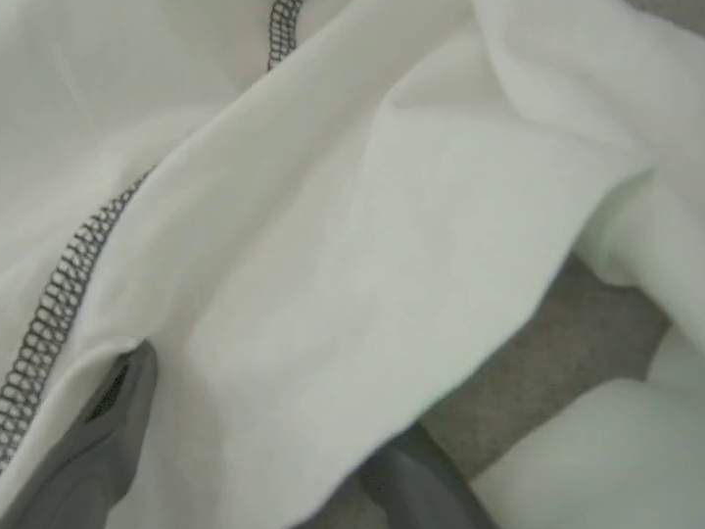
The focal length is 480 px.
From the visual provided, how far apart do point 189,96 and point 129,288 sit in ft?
0.206

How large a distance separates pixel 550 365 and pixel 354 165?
7.0cm

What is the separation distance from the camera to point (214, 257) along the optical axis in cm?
12.6

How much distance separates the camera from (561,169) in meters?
0.107

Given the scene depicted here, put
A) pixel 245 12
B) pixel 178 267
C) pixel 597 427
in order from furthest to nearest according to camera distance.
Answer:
pixel 245 12
pixel 178 267
pixel 597 427

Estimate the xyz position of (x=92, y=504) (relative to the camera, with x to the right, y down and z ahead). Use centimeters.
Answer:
(-4.8, 4.6, 8.0)

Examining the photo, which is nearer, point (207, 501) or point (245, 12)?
point (207, 501)

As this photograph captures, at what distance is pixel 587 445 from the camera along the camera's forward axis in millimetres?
95

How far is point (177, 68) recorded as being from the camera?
5.33 inches

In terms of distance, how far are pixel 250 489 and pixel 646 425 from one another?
7.8cm

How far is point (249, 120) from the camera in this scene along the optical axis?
129mm

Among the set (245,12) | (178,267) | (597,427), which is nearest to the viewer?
(597,427)

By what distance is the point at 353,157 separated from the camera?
5.54 inches

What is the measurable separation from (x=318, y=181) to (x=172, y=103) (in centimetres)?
5.0

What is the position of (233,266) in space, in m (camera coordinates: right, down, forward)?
(-0.032, 0.001, 0.128)

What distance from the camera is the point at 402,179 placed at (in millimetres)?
126

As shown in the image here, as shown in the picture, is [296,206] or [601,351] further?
[296,206]

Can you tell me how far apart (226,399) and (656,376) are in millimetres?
90

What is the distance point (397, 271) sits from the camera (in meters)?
0.118

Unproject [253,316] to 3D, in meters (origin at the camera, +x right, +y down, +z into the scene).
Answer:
(-0.026, 0.014, 0.122)

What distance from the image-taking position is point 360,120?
5.67 inches
